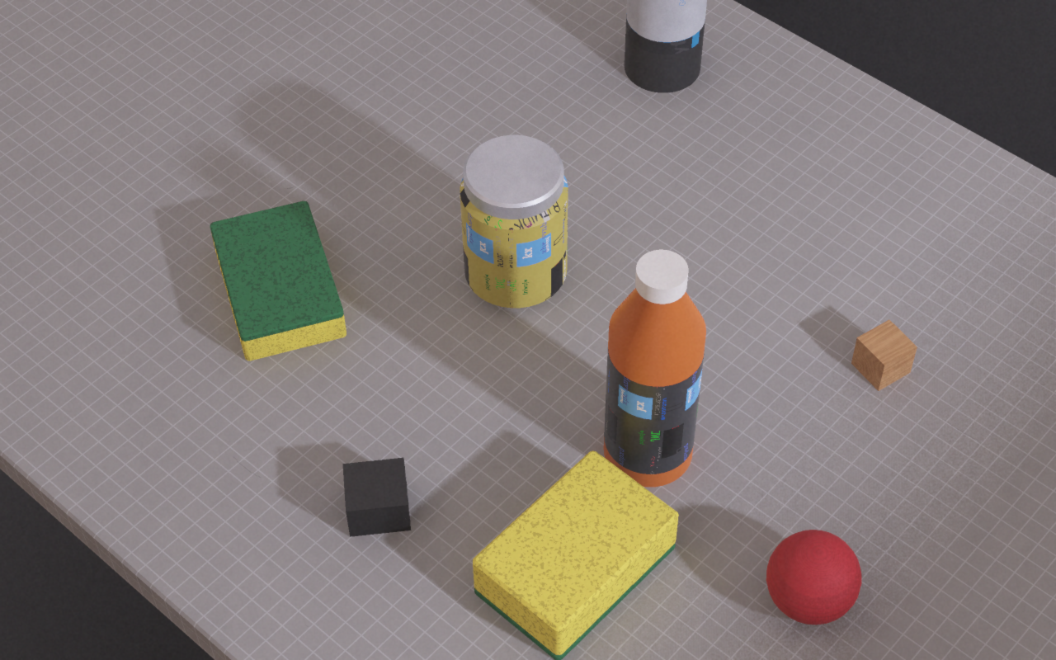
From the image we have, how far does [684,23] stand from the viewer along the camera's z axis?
51.12 inches

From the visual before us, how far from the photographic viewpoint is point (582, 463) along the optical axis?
3.573 ft

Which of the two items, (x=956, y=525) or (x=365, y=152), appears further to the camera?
(x=365, y=152)

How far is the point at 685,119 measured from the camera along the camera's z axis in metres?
1.333

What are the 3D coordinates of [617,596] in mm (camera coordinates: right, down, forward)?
(54, 162, 1060)

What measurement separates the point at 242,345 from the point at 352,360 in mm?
75

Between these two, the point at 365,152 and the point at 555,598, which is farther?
the point at 365,152

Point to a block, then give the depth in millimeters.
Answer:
(376, 497), 1086 millimeters

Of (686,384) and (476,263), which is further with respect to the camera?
(476,263)

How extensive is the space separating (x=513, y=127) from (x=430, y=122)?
0.210 feet

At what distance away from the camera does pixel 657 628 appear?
106.1 cm

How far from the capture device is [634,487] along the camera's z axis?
1.077 m

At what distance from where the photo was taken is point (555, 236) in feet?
3.844

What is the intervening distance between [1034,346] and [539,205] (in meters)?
0.355

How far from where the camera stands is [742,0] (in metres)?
2.436

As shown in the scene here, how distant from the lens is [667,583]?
108.0 cm

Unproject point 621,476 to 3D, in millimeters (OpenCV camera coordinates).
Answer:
(58, 91, 1083)

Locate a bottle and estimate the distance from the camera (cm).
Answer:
[654,374], 103.0 cm

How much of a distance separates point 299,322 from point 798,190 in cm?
38.3
